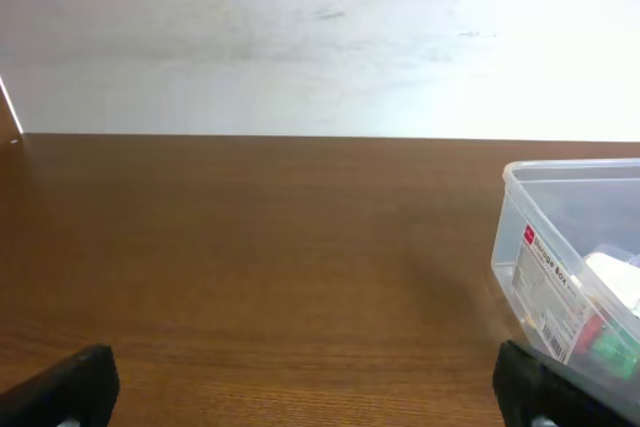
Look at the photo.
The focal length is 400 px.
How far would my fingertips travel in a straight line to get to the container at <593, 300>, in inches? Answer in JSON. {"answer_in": 8.1}
